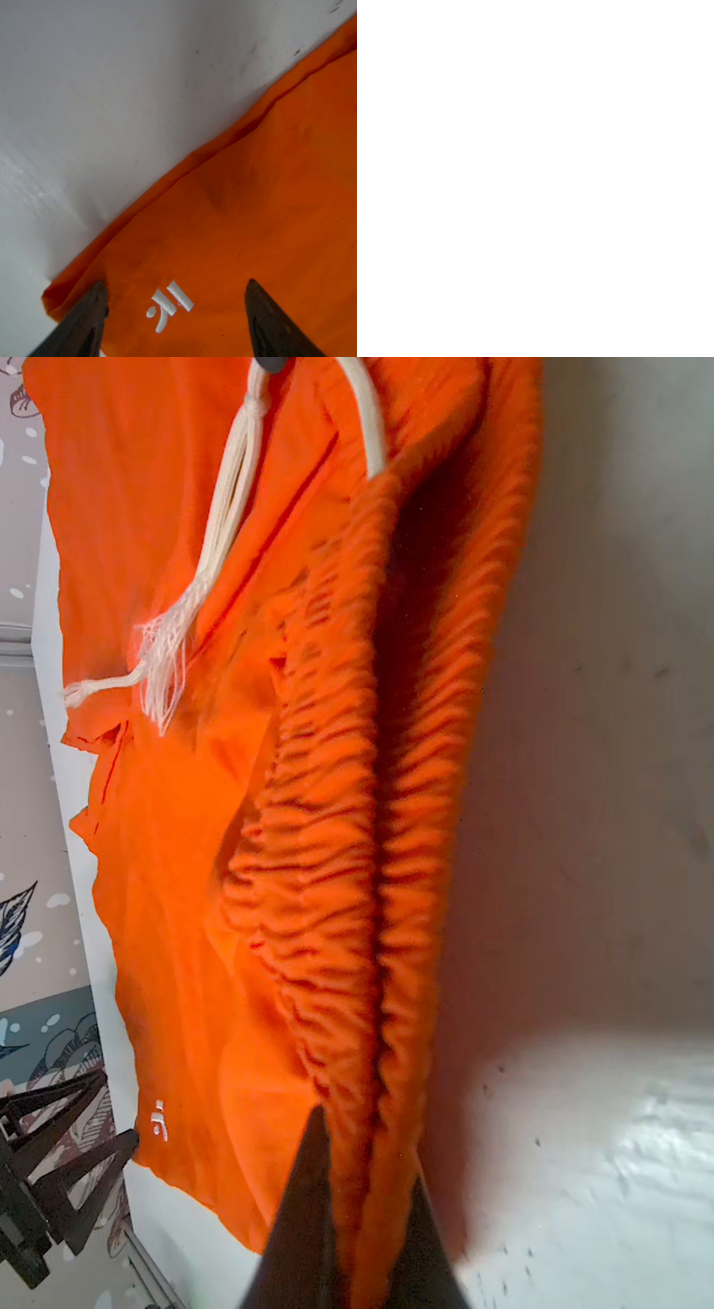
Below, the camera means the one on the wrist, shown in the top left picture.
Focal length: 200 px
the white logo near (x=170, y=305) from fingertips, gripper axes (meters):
0.00 to the left, 0.04 down, 0.02 forward
